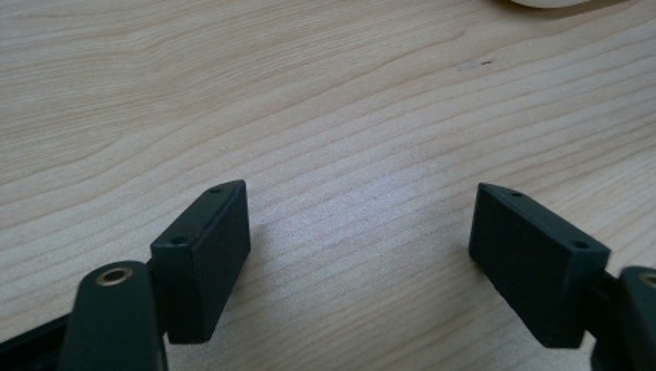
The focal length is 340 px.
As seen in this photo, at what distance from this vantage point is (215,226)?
2.89 inches

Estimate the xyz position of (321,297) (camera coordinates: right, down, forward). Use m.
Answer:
(-0.002, 0.033, 0.100)

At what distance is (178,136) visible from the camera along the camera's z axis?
0.127m

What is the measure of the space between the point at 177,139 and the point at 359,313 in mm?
90

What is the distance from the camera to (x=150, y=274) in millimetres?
65

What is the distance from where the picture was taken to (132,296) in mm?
58

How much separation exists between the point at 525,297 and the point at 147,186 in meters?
0.116

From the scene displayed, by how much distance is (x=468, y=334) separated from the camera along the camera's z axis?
9.5 cm

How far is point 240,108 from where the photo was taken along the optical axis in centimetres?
13.4

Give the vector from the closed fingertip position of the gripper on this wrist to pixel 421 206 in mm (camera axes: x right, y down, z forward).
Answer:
(22, 0, 1)

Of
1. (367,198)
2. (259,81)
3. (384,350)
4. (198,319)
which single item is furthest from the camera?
(259,81)

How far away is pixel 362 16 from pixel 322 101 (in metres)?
0.058

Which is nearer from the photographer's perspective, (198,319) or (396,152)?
(198,319)

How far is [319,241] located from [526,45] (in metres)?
0.134

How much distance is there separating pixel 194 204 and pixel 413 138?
83 mm

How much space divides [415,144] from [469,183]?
0.024 metres

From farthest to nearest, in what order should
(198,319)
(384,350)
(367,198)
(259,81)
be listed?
(259,81), (367,198), (384,350), (198,319)

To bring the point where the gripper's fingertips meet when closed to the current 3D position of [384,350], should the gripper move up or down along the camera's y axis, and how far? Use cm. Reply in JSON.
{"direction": "down", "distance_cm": 3.8}

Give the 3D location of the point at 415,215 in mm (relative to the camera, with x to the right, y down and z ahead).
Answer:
(29, 10, 113)

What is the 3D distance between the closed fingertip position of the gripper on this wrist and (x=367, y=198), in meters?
0.006

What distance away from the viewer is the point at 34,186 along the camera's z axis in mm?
116

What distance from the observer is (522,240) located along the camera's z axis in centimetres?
7.0

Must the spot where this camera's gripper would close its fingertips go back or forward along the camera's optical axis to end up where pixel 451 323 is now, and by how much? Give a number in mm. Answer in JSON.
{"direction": "back", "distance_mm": 17}

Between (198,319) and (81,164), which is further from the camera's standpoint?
(81,164)

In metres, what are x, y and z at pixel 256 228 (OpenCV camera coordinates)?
(-0.024, 0.014, 0.111)

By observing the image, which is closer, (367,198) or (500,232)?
(500,232)

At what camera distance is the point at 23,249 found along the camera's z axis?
105 millimetres
